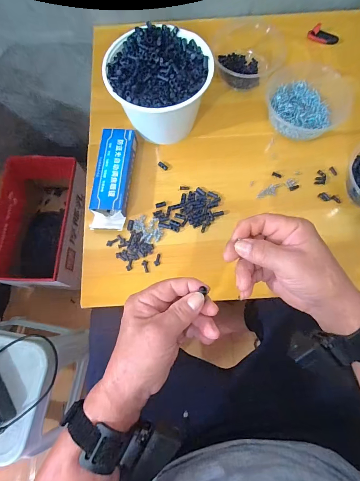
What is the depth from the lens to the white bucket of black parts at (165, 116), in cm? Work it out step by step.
Opposite edges: (159, 24), (159, 145)
True span parallel to the image plane ≈ 20.4 cm
Span in the image = 145 − 24 = 121 px
Focal length ≈ 290 px
Depth = focal length × true span ÷ span in the image = 290 × 20.4 ÷ 121 = 48.9 cm
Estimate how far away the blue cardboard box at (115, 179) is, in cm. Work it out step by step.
Opposite edges: (119, 129), (104, 229)
True span parallel to the image plane ≈ 17.3 cm
Span in the image = √((119 − 104)² + (229 − 129)²) = 101 px
Depth = focal length × true span ÷ span in the image = 290 × 17.3 ÷ 101 = 49.7 cm
